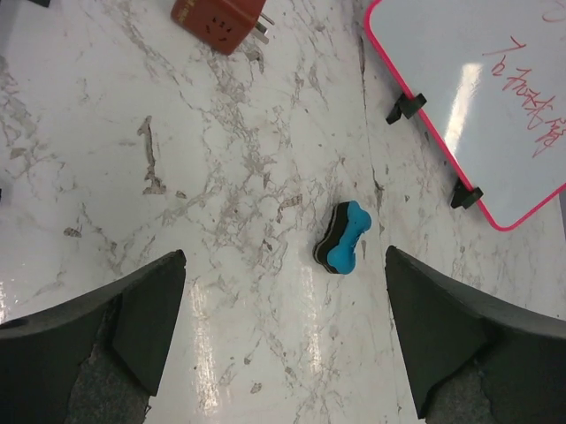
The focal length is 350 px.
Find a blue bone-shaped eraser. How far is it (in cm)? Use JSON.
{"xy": [350, 221], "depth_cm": 34.0}
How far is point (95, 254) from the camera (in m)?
0.239
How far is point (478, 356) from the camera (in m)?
0.075
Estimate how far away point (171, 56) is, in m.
0.284
